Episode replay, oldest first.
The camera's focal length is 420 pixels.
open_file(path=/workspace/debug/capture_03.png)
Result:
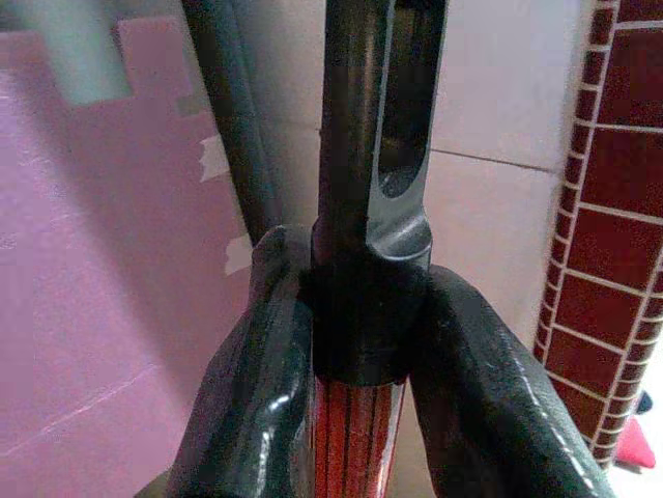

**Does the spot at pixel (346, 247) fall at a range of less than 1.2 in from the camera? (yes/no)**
no

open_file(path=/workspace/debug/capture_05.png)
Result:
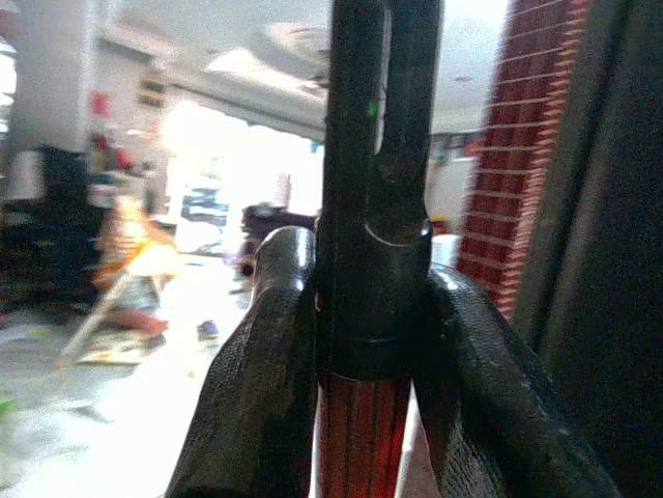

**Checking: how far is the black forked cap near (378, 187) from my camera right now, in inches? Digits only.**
2.7

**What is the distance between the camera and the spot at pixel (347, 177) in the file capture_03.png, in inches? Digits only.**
2.5

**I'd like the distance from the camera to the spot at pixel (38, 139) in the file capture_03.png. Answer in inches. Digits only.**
11.2

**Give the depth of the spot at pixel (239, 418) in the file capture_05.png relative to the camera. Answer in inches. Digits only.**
2.2

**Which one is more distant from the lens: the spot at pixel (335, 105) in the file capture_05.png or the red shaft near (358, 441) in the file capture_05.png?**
red shaft near (358, 441) in the file capture_05.png

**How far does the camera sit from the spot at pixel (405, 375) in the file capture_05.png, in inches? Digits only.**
3.3

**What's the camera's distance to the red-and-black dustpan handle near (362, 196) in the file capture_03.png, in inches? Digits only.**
2.5

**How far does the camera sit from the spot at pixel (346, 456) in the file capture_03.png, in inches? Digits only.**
3.9

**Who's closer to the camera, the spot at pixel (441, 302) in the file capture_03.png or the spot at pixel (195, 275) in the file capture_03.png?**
spot at pixel (441, 302) in the file capture_03.png

